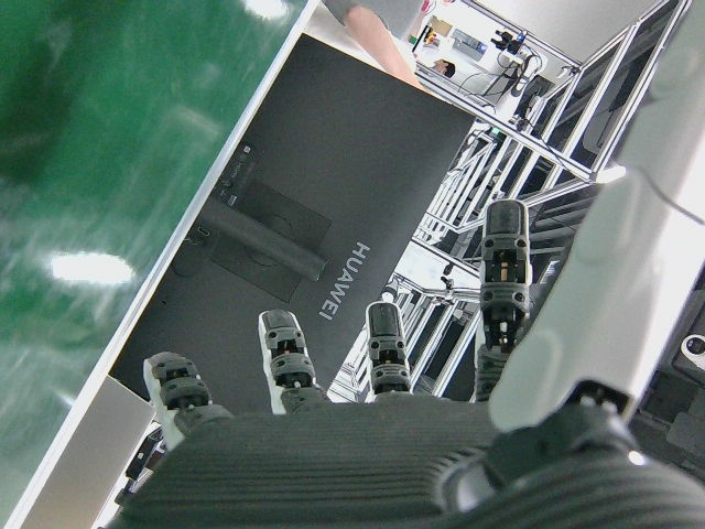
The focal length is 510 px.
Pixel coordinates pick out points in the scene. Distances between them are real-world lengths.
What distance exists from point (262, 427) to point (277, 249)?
0.512 meters

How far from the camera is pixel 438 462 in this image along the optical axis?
78mm

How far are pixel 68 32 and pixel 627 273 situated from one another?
0.111 m

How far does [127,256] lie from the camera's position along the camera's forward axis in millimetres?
193

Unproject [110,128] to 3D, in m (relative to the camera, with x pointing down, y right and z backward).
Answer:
(-0.037, -0.064, -0.134)

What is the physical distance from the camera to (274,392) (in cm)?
20.2

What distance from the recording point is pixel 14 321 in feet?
0.460

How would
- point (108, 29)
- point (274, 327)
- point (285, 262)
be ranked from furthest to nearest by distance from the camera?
point (285, 262) → point (274, 327) → point (108, 29)

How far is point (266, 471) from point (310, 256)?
52.6 cm

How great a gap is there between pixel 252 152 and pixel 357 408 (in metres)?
0.624

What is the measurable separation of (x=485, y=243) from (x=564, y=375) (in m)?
0.127

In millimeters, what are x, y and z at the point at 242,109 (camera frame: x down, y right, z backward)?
(-70, -49, -227)

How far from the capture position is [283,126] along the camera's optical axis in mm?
677

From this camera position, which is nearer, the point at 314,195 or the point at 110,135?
the point at 110,135

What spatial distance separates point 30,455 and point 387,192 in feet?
1.714

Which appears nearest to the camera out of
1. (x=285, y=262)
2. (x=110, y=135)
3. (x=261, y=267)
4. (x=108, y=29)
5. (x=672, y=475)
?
(x=672, y=475)

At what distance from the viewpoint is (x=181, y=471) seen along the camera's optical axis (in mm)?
80

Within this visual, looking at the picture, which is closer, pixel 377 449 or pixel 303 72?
pixel 377 449

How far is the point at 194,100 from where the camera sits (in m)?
0.174

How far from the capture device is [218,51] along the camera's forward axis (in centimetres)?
17.2

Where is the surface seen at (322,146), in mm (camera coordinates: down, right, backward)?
(-161, -42, -673)

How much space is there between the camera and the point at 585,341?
0.071 m

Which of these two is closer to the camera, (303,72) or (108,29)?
(108,29)
